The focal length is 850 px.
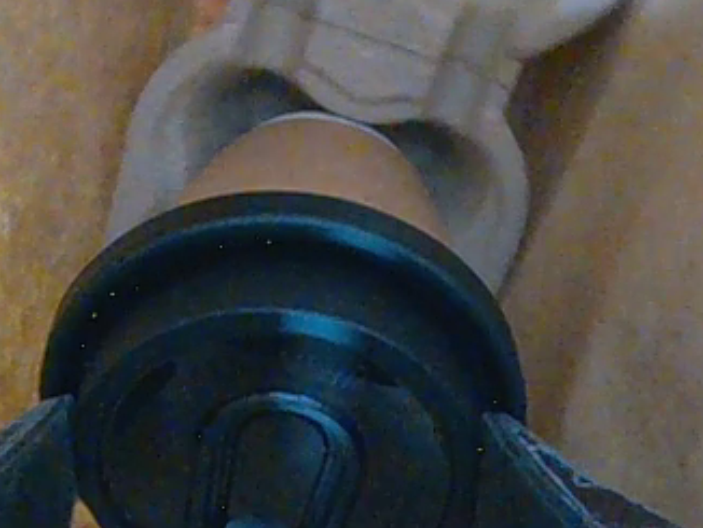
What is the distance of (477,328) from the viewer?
0.14 metres

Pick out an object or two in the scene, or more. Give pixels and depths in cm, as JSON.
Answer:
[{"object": "takeout coffee", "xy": [279, 425], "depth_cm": 13.2}]

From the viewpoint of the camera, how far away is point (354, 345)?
4.98 inches

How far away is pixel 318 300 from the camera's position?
5.01 inches

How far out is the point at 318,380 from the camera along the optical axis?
12.9 centimetres

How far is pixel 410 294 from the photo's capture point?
0.14 m

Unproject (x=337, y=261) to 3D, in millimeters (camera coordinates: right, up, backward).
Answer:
(-2, 0, -135)

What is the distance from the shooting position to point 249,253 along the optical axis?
134mm

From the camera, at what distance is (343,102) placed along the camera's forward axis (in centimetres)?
23.5

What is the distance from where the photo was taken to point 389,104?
9.28 inches
